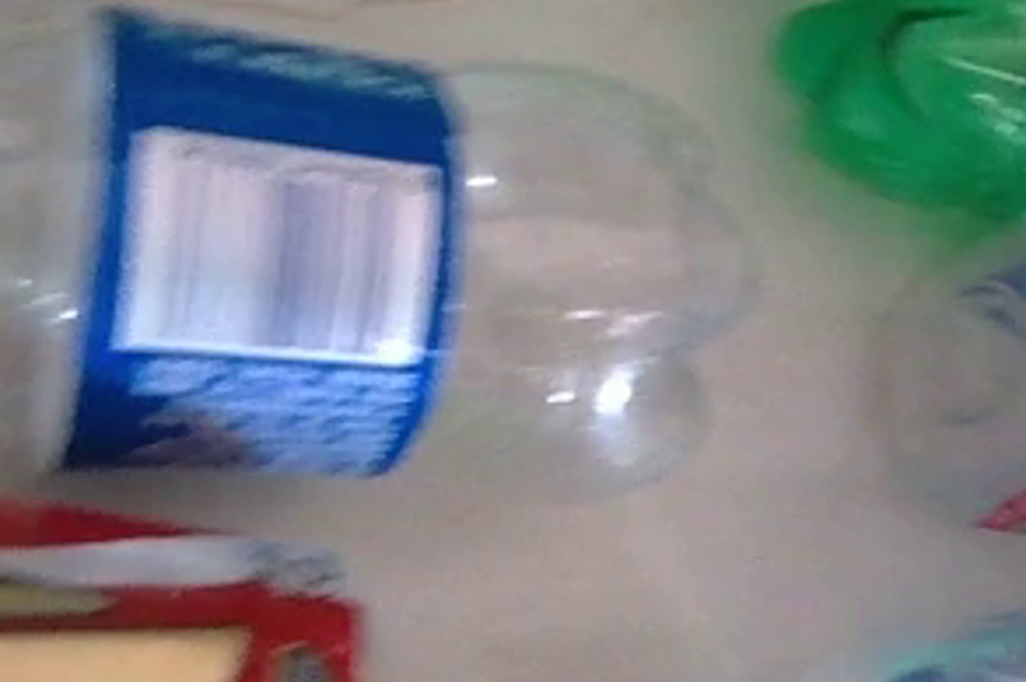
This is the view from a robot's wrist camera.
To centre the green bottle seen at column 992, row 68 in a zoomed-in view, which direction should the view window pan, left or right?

right

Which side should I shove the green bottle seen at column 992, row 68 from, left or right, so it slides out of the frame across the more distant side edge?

right

